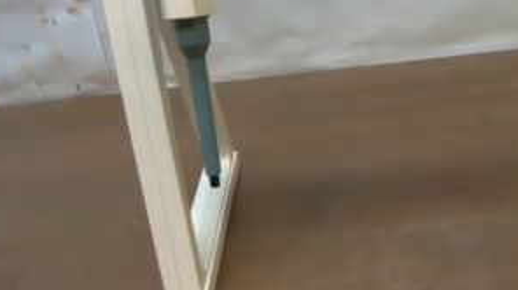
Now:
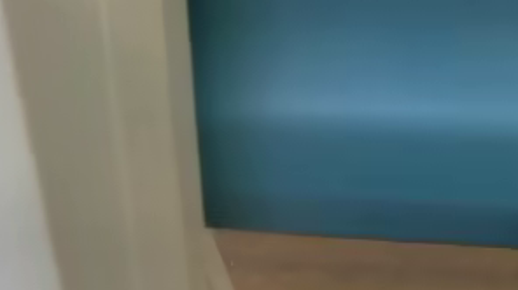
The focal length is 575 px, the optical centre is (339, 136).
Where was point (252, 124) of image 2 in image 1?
out of view
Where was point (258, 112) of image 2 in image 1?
out of view
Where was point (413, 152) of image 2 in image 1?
out of view
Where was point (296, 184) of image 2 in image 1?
out of view
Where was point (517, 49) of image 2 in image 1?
out of view
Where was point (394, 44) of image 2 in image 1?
out of view
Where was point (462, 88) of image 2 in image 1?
out of view
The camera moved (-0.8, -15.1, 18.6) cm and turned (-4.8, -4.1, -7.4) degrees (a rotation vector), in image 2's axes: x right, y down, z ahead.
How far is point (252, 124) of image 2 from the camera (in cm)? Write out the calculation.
In image 1: out of view, so can't triangulate
Depth ≈ 8.3 cm
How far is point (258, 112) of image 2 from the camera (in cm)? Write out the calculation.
In image 1: out of view, so can't triangulate
Depth ≈ 8.2 cm
